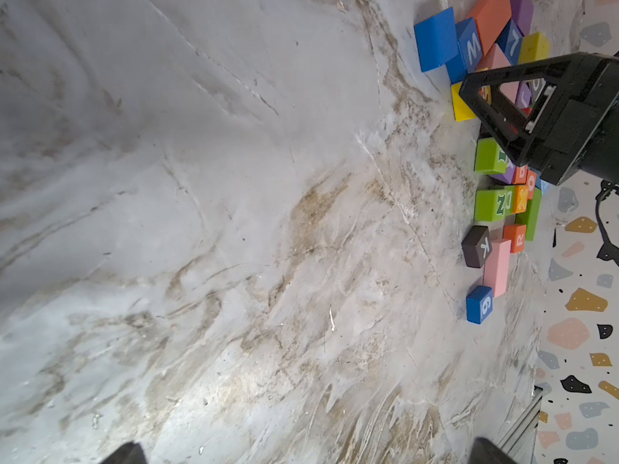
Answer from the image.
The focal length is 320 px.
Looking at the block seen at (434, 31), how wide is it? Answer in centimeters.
2.8 cm
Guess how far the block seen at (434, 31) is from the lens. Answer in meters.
0.220 m
